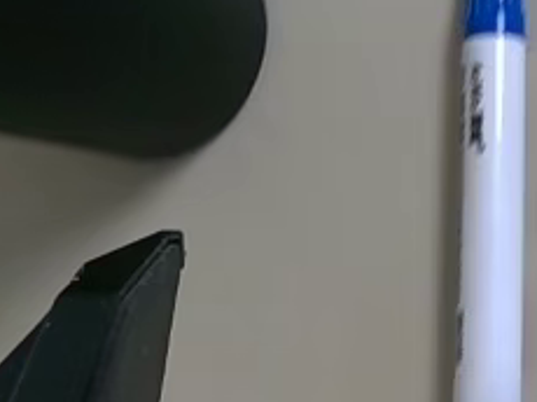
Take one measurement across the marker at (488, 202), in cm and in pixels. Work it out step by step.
Physical size ≈ 1.3 cm
Opposite edges: (463, 202), (524, 203)
Size in the image = √((524 − 463)² + (203 − 202)²) = 61 px
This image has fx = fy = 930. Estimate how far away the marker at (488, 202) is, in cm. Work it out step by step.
Distance from the camera = focal length × physical size ÷ size in the image = 930 × 1.3 ÷ 61 = 19.8 cm
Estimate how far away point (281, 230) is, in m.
0.216
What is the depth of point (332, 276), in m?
0.212
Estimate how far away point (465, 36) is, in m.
0.200
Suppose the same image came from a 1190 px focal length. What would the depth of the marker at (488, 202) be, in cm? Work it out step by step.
Distance from the camera = focal length × physical size ÷ size in the image = 1190 × 1.3 ÷ 61 = 25.4 cm
